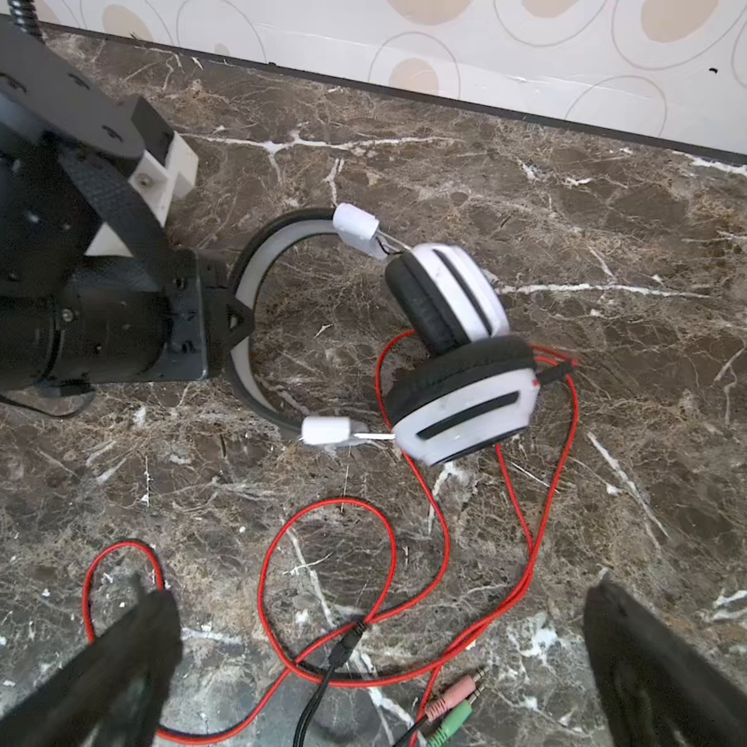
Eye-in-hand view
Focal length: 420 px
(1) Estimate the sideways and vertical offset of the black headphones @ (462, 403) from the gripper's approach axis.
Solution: right by 4.3 centimetres and down by 2.7 centimetres
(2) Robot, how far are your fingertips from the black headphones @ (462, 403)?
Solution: approx 13.6 centimetres
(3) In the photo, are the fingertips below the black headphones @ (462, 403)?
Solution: yes
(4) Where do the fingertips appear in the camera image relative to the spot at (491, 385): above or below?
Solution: below
